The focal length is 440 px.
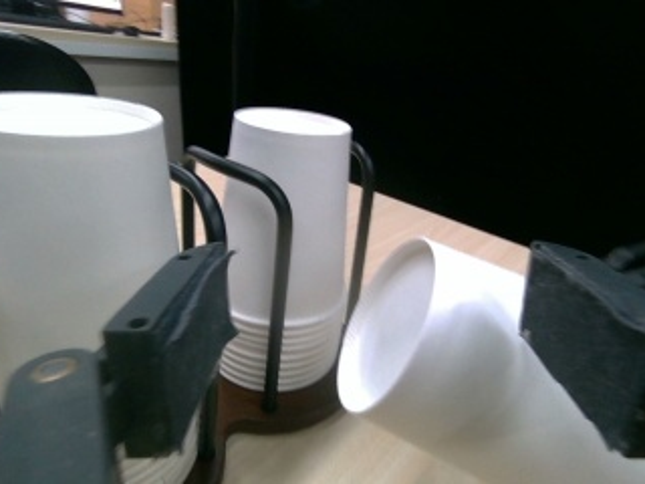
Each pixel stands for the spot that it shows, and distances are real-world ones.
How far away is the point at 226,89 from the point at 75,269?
1510mm

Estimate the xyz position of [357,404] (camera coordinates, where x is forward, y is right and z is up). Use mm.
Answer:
(119, 10, -44)

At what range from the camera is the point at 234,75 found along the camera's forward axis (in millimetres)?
1489

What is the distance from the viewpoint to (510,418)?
109 mm

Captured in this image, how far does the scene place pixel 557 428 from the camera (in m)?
0.108

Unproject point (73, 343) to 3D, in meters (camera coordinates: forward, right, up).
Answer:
(0.125, -0.071, -0.029)

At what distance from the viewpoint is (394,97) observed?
1222 mm

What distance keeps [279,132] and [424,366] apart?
0.383 feet

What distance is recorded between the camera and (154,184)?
12.8cm

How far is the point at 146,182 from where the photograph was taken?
12.4cm

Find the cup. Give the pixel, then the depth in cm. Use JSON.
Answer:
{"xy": [440, 353], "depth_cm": 10.3}

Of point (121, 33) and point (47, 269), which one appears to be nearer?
point (47, 269)

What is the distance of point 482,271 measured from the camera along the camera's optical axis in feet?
0.393

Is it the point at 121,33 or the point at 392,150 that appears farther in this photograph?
the point at 121,33

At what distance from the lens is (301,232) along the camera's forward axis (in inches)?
7.78

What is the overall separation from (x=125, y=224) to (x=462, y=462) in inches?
4.46

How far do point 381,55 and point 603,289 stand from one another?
125.8 cm

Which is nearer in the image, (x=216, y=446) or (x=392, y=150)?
(x=216, y=446)
